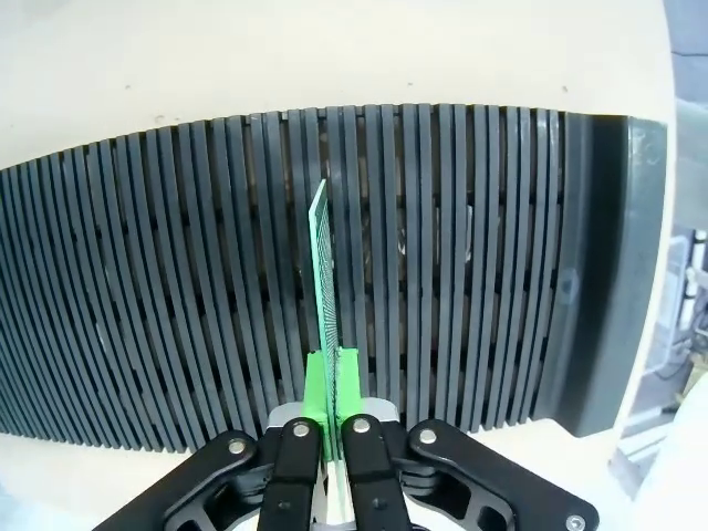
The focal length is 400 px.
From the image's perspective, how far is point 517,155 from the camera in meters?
0.166

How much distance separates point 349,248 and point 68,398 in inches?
7.55

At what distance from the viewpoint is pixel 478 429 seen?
0.693 ft

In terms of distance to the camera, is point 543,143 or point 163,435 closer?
point 543,143

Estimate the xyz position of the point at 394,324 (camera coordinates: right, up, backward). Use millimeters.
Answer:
(18, -23, -185)

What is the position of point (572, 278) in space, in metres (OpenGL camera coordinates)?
(0.109, -0.001, -0.181)

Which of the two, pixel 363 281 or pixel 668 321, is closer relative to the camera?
pixel 363 281

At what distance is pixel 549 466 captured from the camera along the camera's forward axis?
26.6cm

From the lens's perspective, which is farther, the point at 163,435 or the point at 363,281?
the point at 163,435

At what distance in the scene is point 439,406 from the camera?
20.4 centimetres

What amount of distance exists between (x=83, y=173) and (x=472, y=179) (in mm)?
180

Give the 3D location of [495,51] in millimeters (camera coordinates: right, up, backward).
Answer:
(69, 111, -169)

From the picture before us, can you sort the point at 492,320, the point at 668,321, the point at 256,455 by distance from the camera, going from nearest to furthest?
1. the point at 256,455
2. the point at 492,320
3. the point at 668,321

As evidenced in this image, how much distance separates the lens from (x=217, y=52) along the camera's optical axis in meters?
0.160

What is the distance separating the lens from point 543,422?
0.813 feet

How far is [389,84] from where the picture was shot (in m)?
0.172

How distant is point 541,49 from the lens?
0.554 ft

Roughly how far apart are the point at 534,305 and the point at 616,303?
43mm

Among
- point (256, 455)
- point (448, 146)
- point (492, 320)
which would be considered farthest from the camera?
point (492, 320)

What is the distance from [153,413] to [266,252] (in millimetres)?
116

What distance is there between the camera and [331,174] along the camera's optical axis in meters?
0.163

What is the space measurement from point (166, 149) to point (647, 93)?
0.267 m

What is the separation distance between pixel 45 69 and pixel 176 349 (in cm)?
17.2
